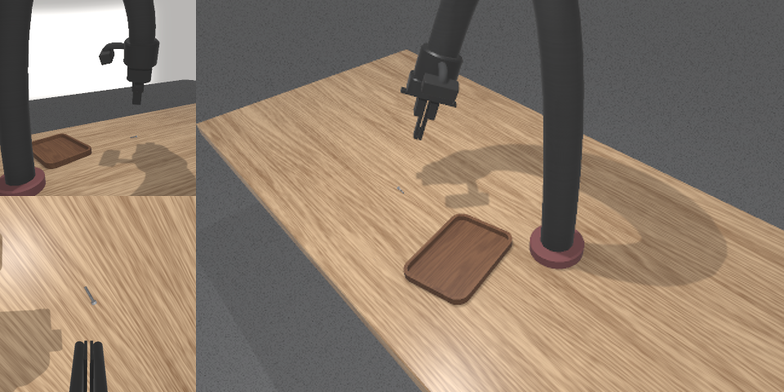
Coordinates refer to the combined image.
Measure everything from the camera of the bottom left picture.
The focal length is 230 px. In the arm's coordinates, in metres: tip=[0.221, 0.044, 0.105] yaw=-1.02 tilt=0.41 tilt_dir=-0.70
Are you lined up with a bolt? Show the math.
Bolt: pixel (93, 301)
Spot straight below the gripper: (46, 312)
Error right in the picture ≈ 0.048 m
Error up in the picture ≈ 0.008 m
Picture right, in the arm's axes = (cos(yaw), sin(yaw)) = (cos(-1.02), sin(-1.02)) = (0.523, -0.852)
Picture up, in the arm's axes = (-sin(yaw), cos(yaw)) = (0.852, 0.523)
Move = error right * picture right + error up * picture up = 0.048 * (0.523, -0.852) + 0.008 * (0.852, 0.523) = (0.032, -0.037) m
Goal = tip + move = (0.221, 0.044) + (0.032, -0.037) = (0.253, 0.007) m
Length of the move = sqrt(0.032^2 + (-0.037)^2) = 0.049 m
Lined up (within 0.02 m)? 0.049 >= 0.02, so no
